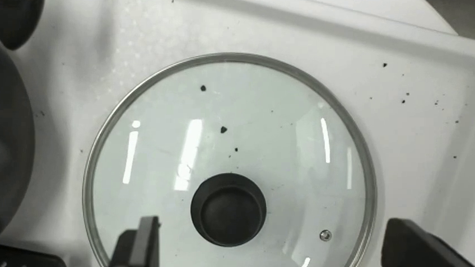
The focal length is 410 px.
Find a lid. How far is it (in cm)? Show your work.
Pixel: (229, 154)
Endpoints: (102, 127), (368, 236)
Size in the image = sqrt((368 - 102)**2 + (236 - 127)**2) = 287 px
Physical size ~ 24.5 cm
Depth = focal length * physical size / size in the image = 410 * 24.5 / 287 = 35.0 cm
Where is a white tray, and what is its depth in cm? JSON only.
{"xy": [115, 32], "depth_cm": 34.1}
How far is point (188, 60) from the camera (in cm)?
33.8
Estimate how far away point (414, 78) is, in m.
0.329
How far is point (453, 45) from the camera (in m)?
0.309
